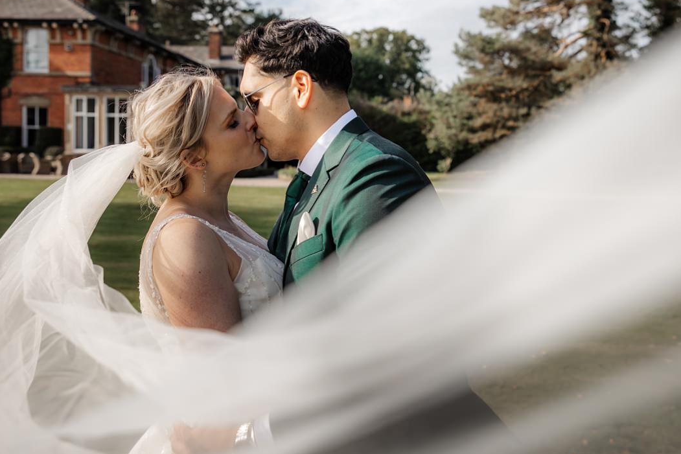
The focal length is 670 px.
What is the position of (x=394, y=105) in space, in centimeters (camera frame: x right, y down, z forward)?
(350, -780, 4287)

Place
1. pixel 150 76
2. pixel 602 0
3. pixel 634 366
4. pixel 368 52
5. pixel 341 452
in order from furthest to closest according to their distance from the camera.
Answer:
pixel 368 52 → pixel 150 76 → pixel 602 0 → pixel 634 366 → pixel 341 452

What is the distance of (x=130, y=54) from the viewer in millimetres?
35947

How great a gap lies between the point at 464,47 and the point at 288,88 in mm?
30538

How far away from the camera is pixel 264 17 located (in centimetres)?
7025

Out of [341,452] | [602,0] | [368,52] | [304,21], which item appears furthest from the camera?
[368,52]

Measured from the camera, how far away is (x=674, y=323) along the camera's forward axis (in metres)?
8.06

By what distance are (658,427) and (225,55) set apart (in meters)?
50.0

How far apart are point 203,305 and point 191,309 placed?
5 cm

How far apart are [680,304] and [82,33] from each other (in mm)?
29757

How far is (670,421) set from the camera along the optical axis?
15.9ft

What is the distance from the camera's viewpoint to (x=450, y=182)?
1041 inches

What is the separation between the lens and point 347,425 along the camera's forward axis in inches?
89.8

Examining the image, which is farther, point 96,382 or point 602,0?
point 602,0

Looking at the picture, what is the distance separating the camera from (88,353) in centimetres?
271

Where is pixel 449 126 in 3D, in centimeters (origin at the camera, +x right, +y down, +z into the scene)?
(571, -527, 3505)

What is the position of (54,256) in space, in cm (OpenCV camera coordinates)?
(-121, 13, 280)

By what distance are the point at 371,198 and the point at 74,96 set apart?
31653mm

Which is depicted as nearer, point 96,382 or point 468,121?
point 96,382

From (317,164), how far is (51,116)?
32.4 meters

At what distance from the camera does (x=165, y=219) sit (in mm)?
2645

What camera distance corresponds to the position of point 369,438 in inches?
90.1
